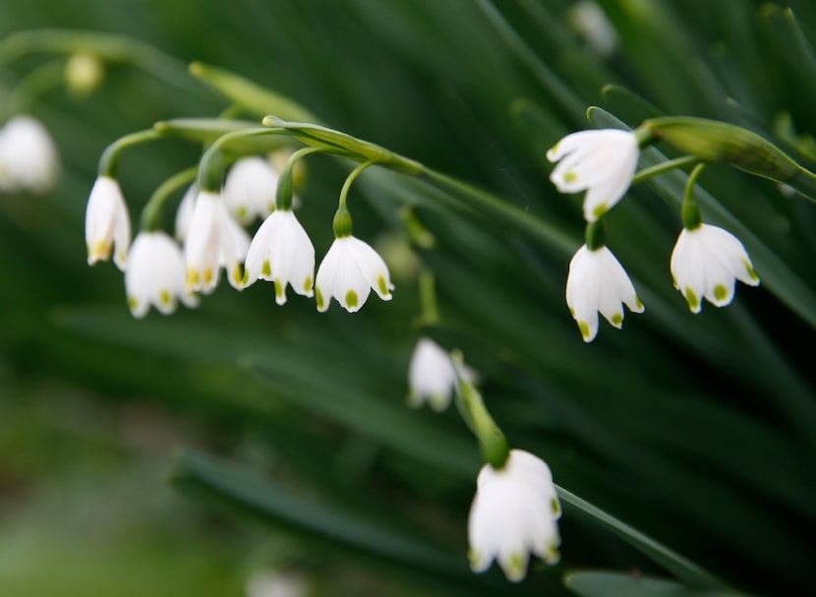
(1) What's your best estimate of how long the cluster of white flowers at (x=227, y=245) is (inches)? A rough figure will do.
Solution: 2
(2) Let me know the depth of the cluster of white flowers at (x=227, y=245). Report lengths in inches. A rough figure will do.
Solution: 8
